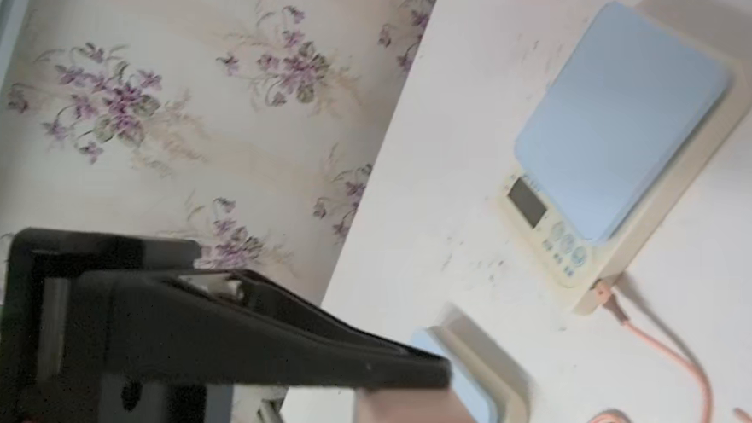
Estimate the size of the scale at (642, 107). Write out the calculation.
Real size ≈ 16.8 cm
Edges: (527, 249), (690, 39)
Size in the image = sqrt((690 - 527)^2 + (249 - 39)^2) = 266 px
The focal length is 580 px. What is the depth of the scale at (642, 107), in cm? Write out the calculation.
Distance = focal length * real size / size in the image = 580 * 16.8 / 266 = 36.6 cm
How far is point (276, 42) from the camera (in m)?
0.685
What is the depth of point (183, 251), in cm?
17.7
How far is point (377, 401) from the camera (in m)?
0.136
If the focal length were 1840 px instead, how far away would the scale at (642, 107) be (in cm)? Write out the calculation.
Distance = focal length * real size / size in the image = 1840 * 16.8 / 266 = 116.2 cm
